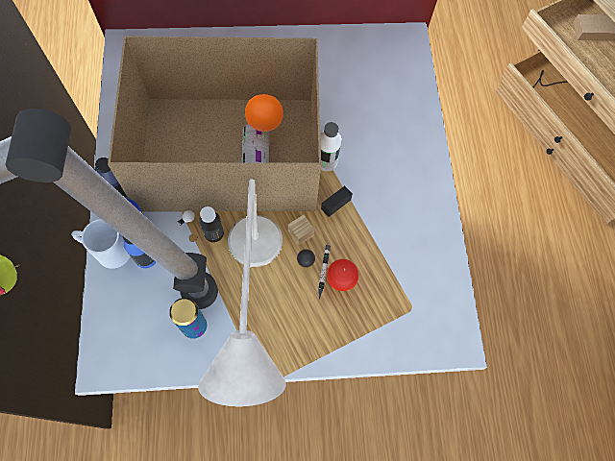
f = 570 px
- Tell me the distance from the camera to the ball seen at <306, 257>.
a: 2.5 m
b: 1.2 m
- b
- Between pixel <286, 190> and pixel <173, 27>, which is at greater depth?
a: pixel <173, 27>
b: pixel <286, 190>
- a
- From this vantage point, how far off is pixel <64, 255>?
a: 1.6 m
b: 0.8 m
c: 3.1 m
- a
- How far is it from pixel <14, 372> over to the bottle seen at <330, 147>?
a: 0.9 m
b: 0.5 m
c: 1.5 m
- a
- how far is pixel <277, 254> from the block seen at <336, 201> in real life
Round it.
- 0.2 m
